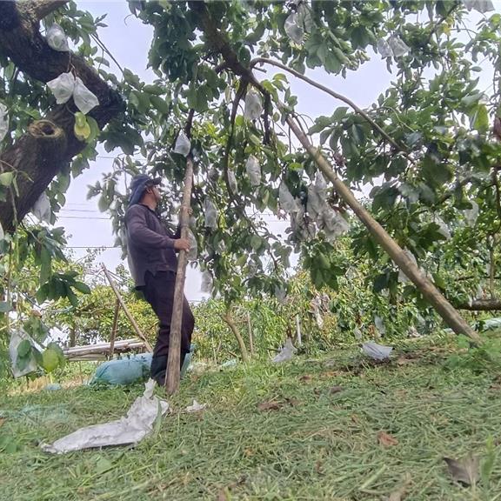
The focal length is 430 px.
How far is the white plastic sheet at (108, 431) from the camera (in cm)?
124.6
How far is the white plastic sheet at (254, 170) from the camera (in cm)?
241.8
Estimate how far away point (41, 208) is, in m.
2.231
